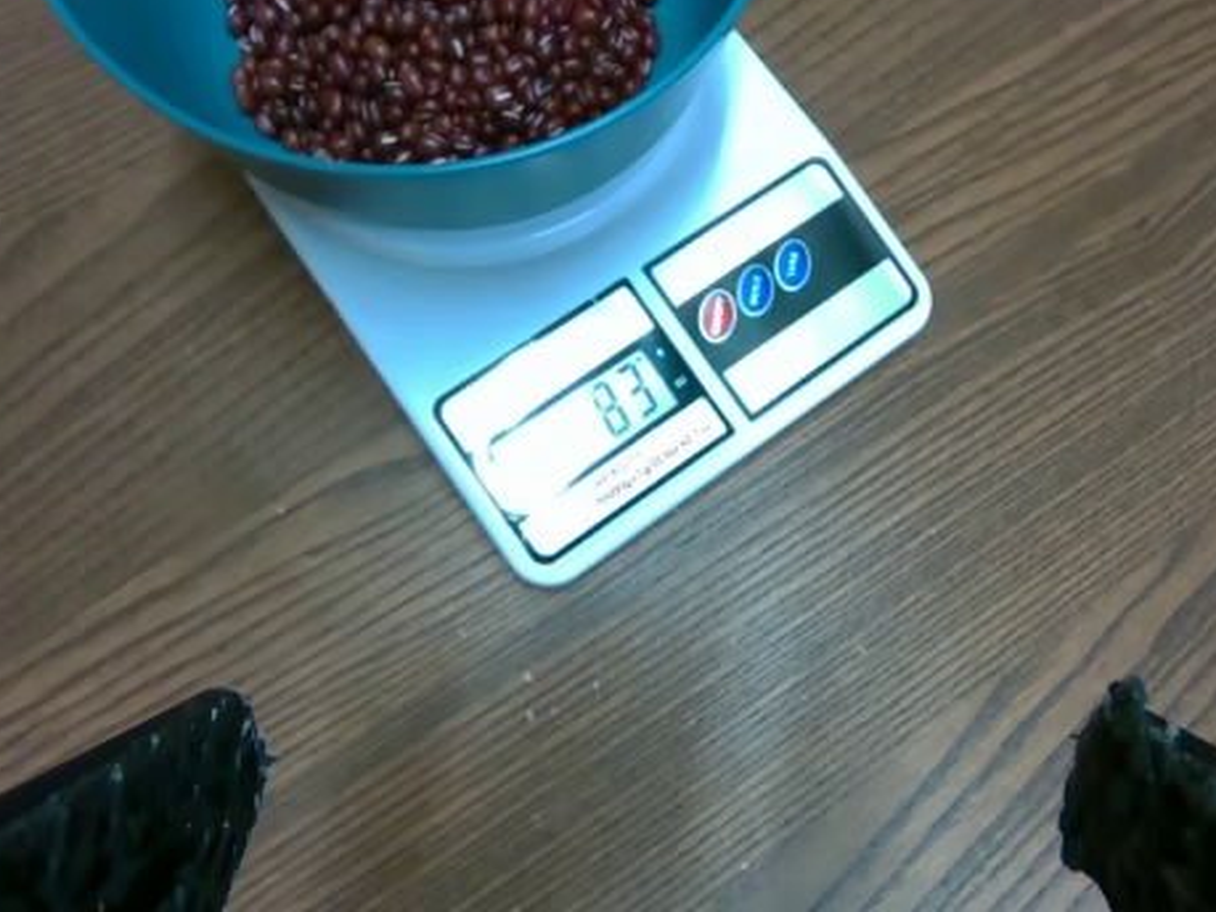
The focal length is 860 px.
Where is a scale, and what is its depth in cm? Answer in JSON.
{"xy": [605, 340], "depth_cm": 25.0}
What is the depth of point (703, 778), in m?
0.24
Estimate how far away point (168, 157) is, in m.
0.27
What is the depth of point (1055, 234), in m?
0.29
